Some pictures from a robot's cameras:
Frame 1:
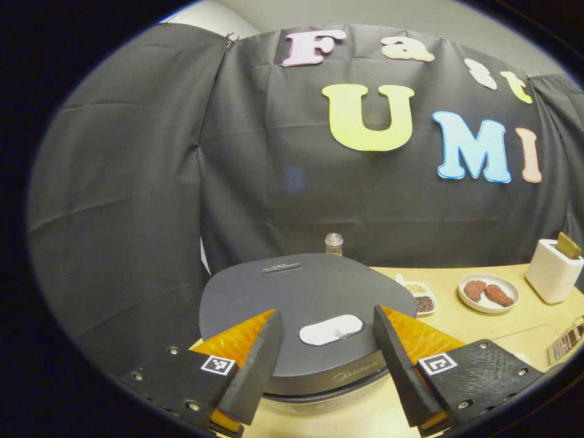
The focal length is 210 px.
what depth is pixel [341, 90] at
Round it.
0.63 meters
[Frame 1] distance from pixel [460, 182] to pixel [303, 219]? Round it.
0.64 meters
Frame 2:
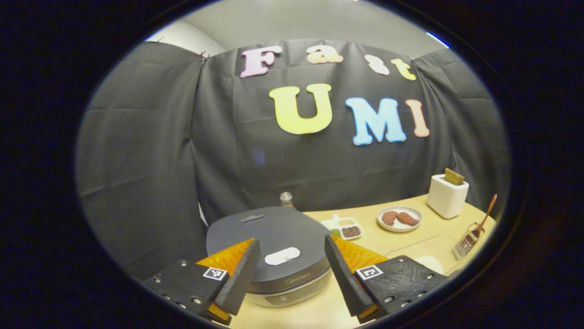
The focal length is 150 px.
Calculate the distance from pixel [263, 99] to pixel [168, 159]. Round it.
0.68 meters
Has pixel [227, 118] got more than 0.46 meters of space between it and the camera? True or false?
True
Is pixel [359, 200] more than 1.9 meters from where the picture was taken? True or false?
False
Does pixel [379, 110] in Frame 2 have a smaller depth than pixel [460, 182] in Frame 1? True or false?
False
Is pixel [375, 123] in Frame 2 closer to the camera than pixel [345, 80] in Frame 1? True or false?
False
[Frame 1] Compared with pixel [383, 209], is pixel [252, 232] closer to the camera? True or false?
False
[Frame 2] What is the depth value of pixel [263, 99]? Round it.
0.76 meters
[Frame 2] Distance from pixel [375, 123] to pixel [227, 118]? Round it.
0.89 meters
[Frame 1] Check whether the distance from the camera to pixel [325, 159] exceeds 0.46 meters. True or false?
True
